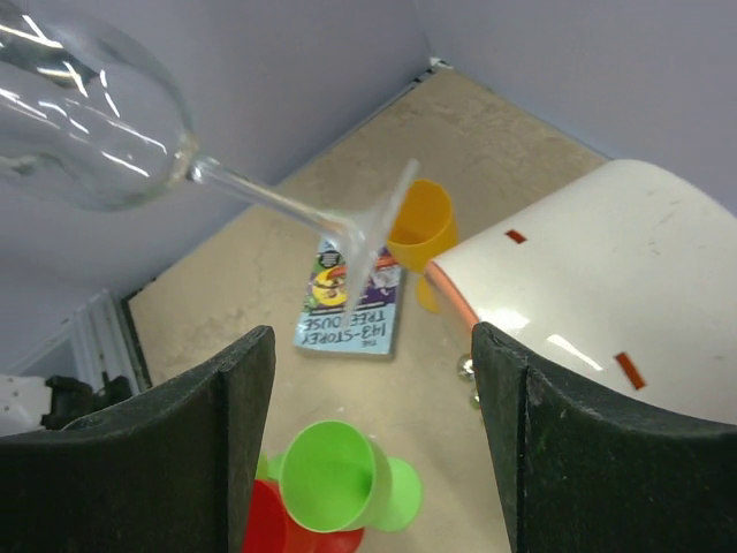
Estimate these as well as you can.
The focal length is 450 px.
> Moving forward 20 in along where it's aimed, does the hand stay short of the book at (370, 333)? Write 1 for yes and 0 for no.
0
